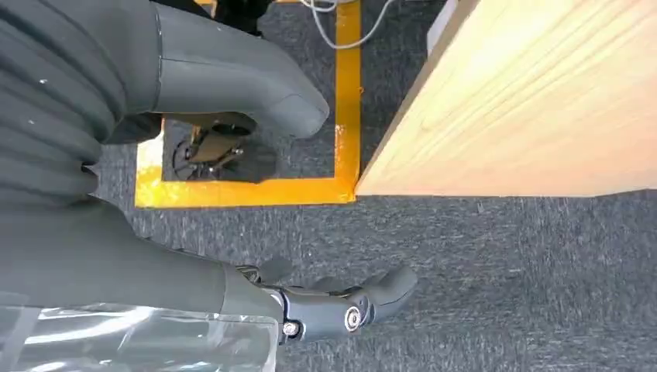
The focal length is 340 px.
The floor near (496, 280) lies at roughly 794 millimetres from the camera.
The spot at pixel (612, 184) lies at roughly 658 millimetres from the camera.
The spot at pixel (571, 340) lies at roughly 780 millimetres from the camera.
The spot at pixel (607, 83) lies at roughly 239 millimetres from the camera.
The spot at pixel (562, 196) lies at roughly 824 millimetres from the camera.
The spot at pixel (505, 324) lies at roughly 780 millimetres from the camera.
